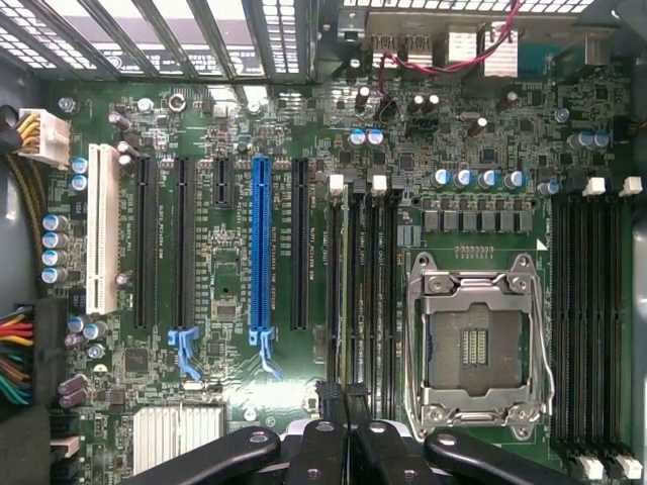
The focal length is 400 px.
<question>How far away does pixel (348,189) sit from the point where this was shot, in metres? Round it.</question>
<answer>The camera is 0.21 m from pixel (348,189).</answer>
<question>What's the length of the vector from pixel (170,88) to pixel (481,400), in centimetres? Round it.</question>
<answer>~24 cm</answer>
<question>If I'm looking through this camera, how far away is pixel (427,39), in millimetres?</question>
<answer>Approximately 203 mm.</answer>
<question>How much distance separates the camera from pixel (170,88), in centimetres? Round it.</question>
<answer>Close to 22 cm.</answer>
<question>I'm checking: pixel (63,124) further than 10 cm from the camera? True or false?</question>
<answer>true</answer>
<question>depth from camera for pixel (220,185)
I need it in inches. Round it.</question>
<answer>Its depth is about 8 in.</answer>
